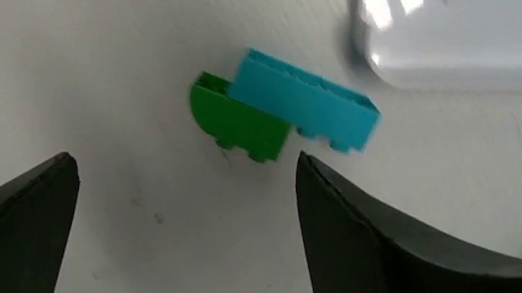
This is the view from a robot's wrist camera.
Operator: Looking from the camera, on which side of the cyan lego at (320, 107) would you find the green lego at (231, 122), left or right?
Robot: left
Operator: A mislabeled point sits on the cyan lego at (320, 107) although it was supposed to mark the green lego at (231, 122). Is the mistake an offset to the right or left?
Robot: right
